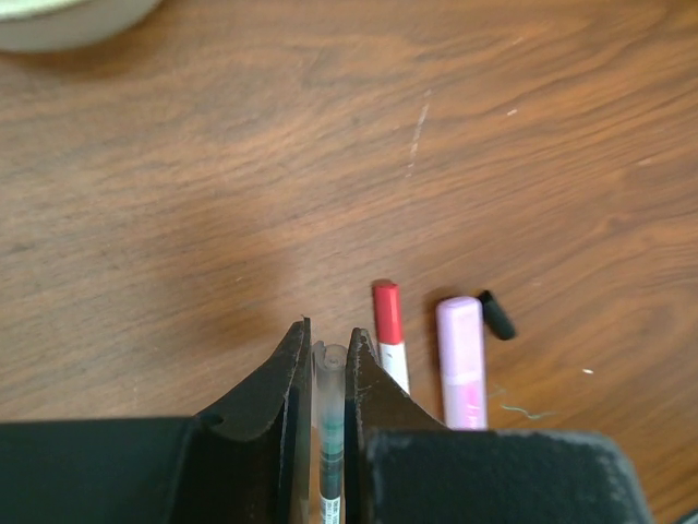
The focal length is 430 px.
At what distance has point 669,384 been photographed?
1.007 feet

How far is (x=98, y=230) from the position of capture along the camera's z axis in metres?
0.180

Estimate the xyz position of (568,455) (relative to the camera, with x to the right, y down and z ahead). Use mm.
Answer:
(16, 14, 32)

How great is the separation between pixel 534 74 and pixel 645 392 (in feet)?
0.765

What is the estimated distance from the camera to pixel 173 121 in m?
0.183

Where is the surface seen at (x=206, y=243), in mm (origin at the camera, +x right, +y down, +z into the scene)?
(-68, -10, 194)

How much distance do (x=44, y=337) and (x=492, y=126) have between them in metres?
0.239

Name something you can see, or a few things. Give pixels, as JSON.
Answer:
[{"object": "slim dark pen", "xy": [327, 427]}]

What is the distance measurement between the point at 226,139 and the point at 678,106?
0.282 meters

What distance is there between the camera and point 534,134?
240mm

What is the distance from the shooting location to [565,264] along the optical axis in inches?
10.25

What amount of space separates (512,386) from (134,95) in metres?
0.254

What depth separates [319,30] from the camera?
196mm

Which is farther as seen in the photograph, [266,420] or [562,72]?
[562,72]

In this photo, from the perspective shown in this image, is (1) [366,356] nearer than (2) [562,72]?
Yes

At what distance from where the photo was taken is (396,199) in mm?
220

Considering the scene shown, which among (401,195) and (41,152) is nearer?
(41,152)

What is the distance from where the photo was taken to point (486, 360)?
253 mm
